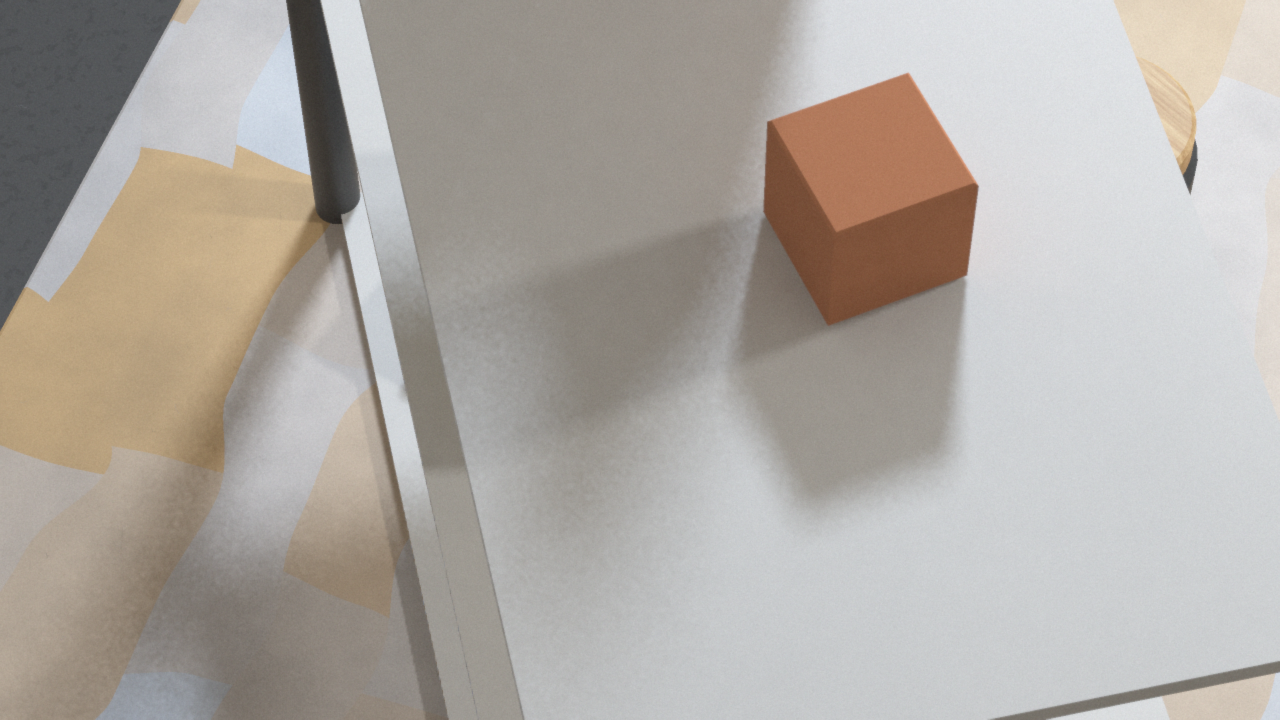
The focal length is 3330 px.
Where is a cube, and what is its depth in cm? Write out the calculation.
Position in the image: (869, 198)
Opposite edges: (834, 98), (906, 296)
Size in pixels = √((906 − 834)² + (296 − 98)²) = 211 px
Actual size ≈ 5.5 cm
Depth = focal length × actual size ÷ size in pixels = 3330 × 5.5 ÷ 211 = 86.8 cm
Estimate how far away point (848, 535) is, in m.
0.821
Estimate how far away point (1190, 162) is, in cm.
123.5
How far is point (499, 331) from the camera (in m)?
0.856
